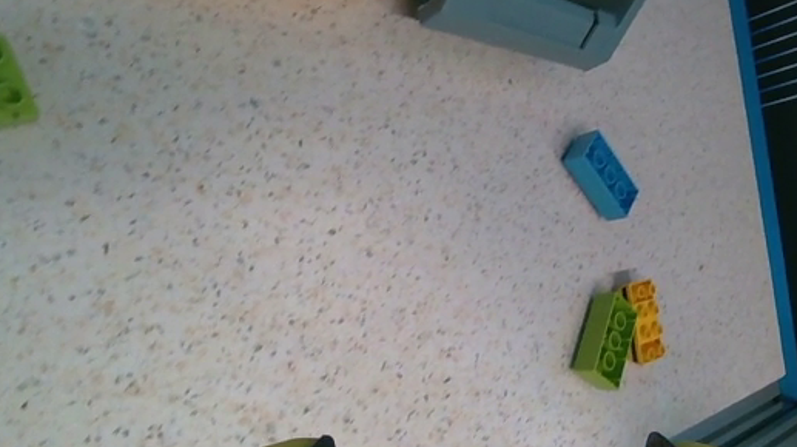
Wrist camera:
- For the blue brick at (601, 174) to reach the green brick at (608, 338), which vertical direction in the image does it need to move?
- down
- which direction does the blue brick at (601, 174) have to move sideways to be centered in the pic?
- left
